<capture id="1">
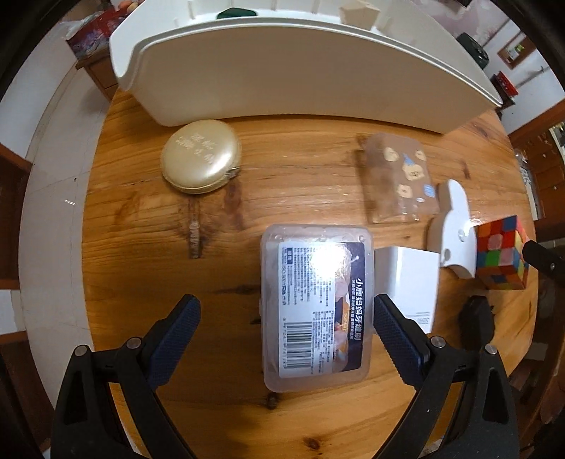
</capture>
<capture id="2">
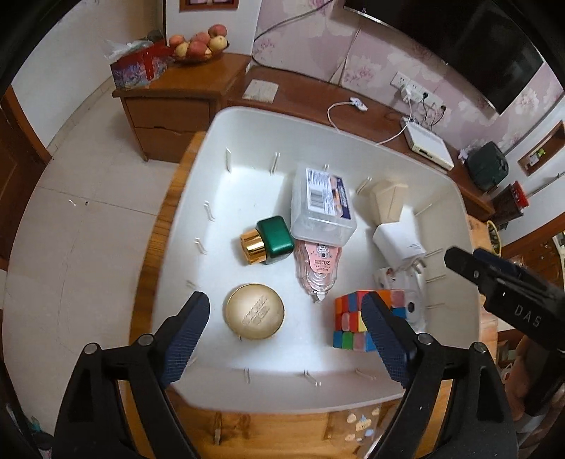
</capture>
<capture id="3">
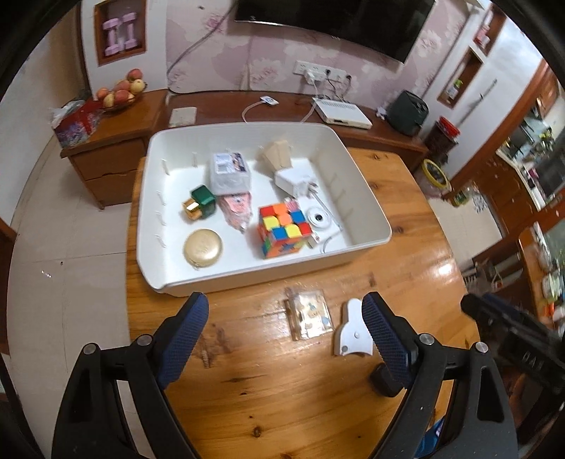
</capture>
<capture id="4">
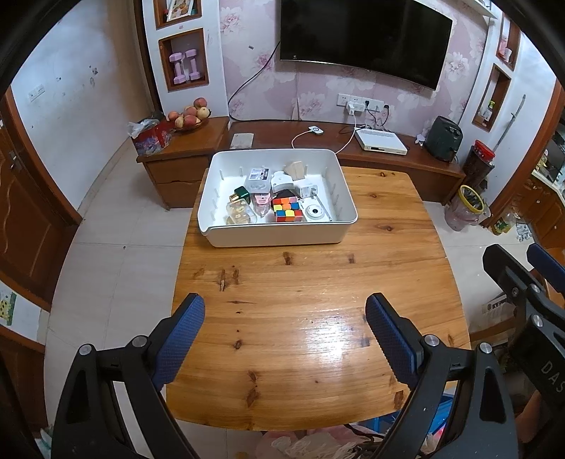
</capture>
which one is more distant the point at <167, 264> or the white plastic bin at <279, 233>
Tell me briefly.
The point at <167, 264> is deeper.
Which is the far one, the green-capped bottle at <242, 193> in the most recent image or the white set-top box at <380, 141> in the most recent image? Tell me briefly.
The more distant is the white set-top box.
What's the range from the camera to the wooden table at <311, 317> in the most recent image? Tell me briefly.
0.367 m from the camera.
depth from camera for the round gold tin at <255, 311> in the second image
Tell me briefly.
Depth: 0.180 m.
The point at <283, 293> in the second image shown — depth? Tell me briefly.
Looks like 0.207 m.
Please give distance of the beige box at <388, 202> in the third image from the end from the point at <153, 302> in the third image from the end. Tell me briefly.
Just about 0.272 m.
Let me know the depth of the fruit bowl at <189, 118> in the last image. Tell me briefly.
It's about 0.961 m away.
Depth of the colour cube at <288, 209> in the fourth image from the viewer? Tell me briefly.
Estimated at 0.432 m.
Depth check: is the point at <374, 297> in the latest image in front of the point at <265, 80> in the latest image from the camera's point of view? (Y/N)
Y
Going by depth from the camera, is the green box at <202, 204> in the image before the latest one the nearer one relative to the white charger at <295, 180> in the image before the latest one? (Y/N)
Y
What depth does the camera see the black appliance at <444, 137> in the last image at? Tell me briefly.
Roughly 1.055 m from the viewpoint.
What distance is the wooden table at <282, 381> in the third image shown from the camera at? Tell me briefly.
Looks like 0.226 m.
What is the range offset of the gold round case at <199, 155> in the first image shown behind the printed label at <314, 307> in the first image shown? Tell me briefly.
The gap is 0.023 m.
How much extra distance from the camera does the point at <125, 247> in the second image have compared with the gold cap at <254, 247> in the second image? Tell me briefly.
By about 0.573 m.
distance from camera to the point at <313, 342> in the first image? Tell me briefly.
0.089 m, roughly.
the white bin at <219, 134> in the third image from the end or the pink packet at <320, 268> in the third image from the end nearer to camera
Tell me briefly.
The white bin is closer.
